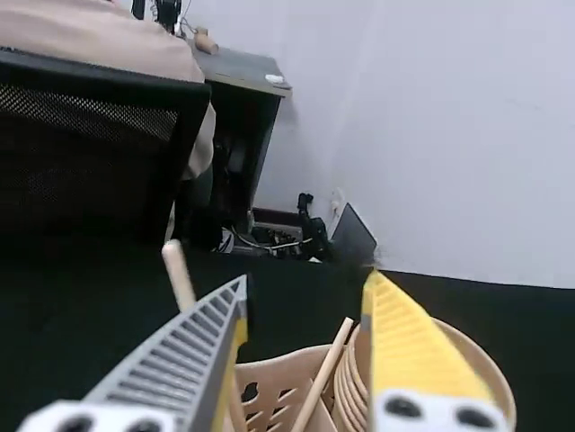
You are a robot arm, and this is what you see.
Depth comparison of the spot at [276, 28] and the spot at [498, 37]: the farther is the spot at [276, 28].
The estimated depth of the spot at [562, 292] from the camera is 65.1 centimetres.
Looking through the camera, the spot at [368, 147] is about 153.8 centimetres away.
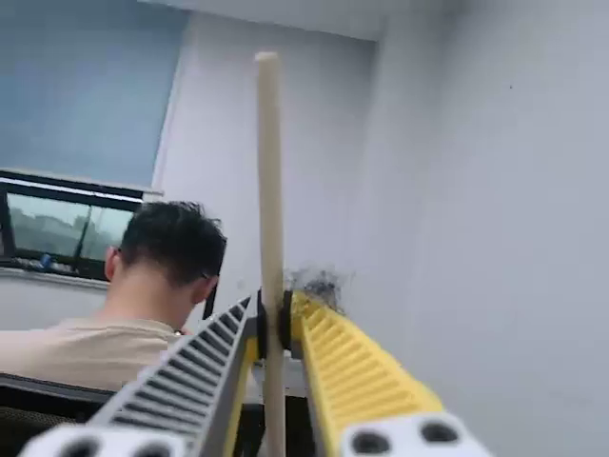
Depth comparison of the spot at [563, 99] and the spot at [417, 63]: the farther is the spot at [417, 63].
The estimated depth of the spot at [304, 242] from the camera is 223.1 centimetres.
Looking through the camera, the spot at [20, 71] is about 236.1 centimetres away.
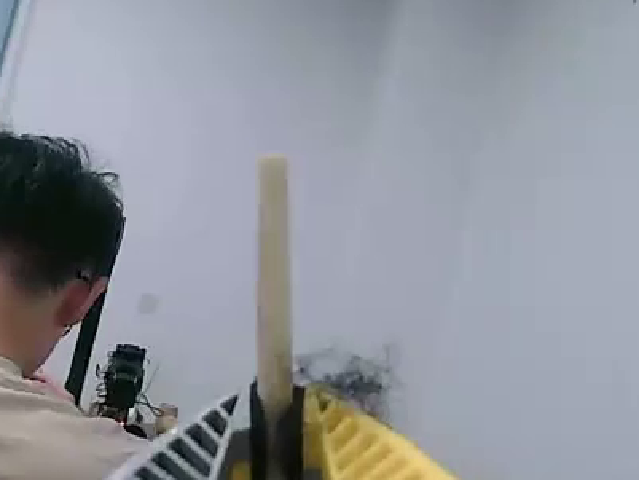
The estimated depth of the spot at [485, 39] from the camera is 209.6 centimetres.
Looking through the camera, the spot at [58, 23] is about 221.8 centimetres away.
